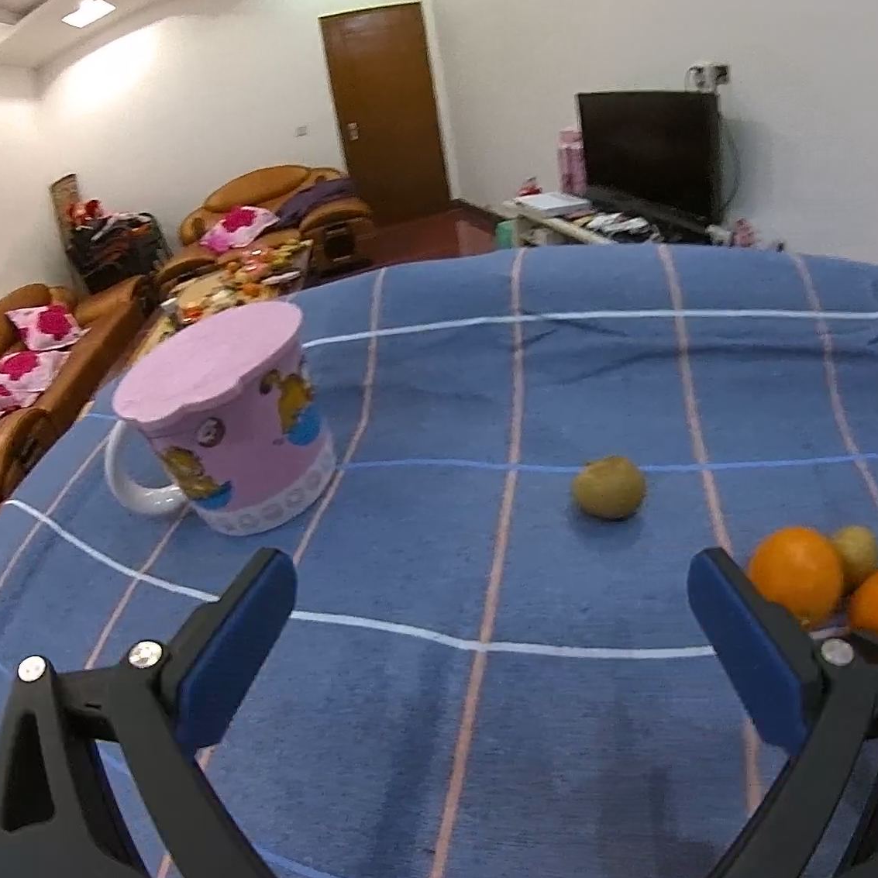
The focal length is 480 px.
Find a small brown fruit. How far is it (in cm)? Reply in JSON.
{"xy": [609, 487], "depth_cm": 18.2}
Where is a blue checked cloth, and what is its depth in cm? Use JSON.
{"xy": [493, 697], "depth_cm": 13.4}
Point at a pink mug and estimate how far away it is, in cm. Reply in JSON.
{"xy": [222, 400], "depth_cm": 16.0}
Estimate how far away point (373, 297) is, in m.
0.294
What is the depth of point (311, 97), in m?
3.102
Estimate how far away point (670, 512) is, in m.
0.189
